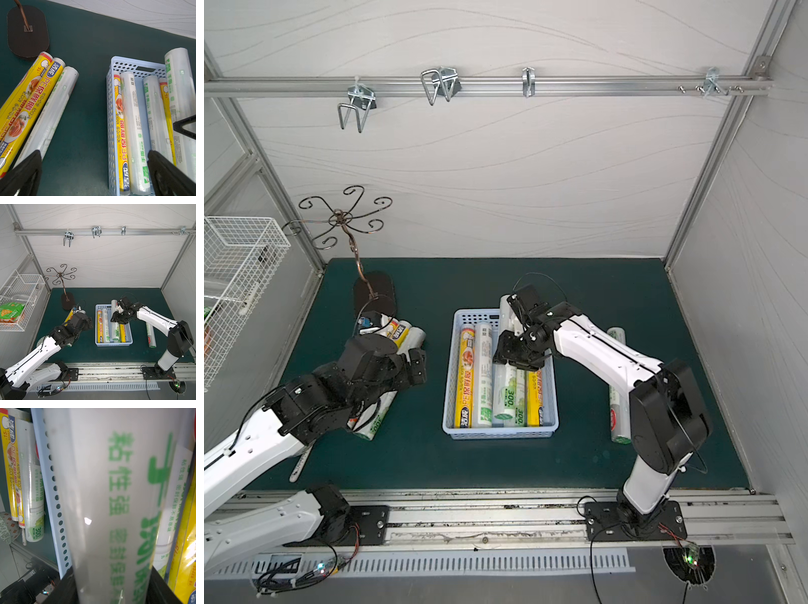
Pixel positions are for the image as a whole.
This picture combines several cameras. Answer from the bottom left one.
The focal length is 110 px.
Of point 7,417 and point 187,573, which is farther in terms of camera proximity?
point 7,417

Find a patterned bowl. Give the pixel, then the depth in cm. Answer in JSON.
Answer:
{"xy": [5, 527], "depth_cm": 40.1}

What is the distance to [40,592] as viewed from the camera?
40.3 cm

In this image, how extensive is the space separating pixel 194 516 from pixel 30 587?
1.576 feet

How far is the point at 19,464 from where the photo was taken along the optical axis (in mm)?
276

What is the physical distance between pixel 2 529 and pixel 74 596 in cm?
48.0

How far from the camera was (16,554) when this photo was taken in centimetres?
58.5

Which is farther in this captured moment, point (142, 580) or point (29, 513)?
point (29, 513)

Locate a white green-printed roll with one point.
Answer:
(110,493)

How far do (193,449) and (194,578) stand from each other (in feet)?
0.478

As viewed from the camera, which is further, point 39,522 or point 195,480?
point 39,522

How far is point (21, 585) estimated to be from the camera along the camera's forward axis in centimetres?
37.0

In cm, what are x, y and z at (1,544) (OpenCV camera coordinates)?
(-46.1, 17.2, 57.7)

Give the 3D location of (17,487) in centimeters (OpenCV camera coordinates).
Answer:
(-22.1, -4.8, 32.4)

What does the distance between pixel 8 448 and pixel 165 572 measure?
429mm

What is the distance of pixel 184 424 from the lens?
9.4 cm

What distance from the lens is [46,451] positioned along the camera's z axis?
161 mm

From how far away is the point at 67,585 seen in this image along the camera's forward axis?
7.1 cm

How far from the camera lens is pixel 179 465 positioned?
4.06 inches
